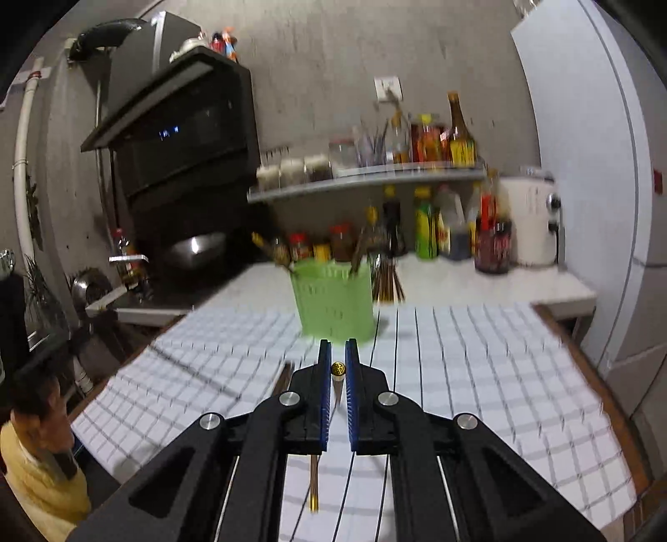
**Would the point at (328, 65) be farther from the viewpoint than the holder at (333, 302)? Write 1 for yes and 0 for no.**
1

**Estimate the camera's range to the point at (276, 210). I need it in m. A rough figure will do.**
Roughly 0.96 meters.

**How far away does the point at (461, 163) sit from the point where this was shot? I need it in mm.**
Somewhere near 650 millimeters.

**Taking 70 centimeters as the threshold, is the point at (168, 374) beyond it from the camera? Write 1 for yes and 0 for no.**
0

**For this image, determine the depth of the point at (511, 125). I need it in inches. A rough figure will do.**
That's 25 inches.

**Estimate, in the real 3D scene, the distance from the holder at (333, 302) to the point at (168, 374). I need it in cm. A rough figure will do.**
~37 centimeters

